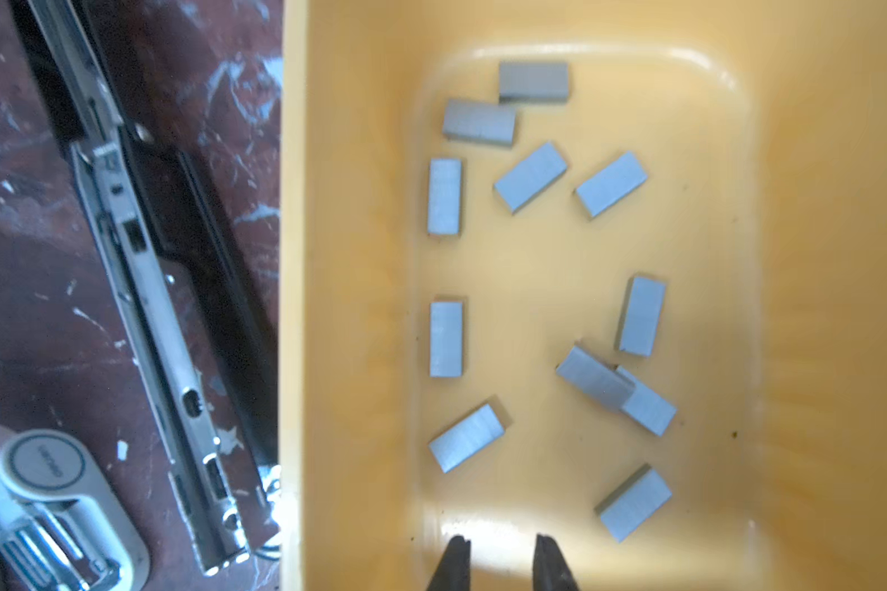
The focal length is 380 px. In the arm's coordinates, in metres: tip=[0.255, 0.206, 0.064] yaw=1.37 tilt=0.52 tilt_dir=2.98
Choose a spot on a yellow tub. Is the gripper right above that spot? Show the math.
Yellow tub: at (800, 117)
Going straight down, the gripper lands at: (496, 484)
Gap right in the image ≈ 0.105 m
Gap up in the image ≈ 0.122 m
Image right, in the arm's axes = (cos(yaw), sin(yaw)) = (cos(1.37), sin(1.37)) = (0.199, 0.980)
Image up, in the arm's axes = (-sin(yaw), cos(yaw)) = (-0.980, 0.199)
Move = gap right × image right + gap up × image up = 0.105 × (0.199, 0.980) + 0.122 × (-0.980, 0.199) = (-0.099, 0.127) m
Target = tip + move = (0.255, 0.206) + (-0.099, 0.127) = (0.156, 0.333) m
Distance to move = √((-0.099)² + 0.127²) = 0.161 m
Lined up (within 0.02 m)? 0.161 ≥ 0.02, so no
